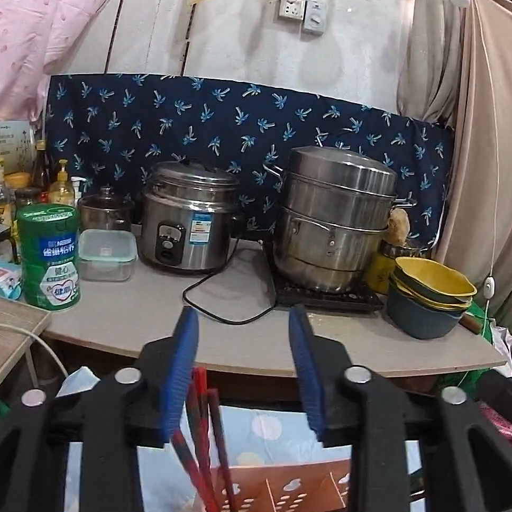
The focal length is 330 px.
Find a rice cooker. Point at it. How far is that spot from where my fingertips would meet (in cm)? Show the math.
Where the fingertips would meet: at (241, 312), depth ≈ 13.1 cm
Rice cooker: at (187, 223), depth ≈ 75.3 cm
Ahead = object depth - fingertip depth = 75.3 - 13.1 = 62.2 cm
Right of the fingertips ≈ -12.7 cm
Down from the fingertips ≈ -4.5 cm
Distance = √(ahead² + right² + down²) = √(62.2² + (-12.7)² + (-4.5)²) = 63.6 cm
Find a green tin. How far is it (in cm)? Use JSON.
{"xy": [49, 255], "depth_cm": 50.7}
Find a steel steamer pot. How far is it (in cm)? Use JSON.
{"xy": [334, 223], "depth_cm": 68.7}
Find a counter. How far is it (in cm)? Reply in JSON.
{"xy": [145, 307], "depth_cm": 63.4}
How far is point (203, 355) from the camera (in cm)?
52.8
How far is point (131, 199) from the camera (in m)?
1.03
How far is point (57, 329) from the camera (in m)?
0.50
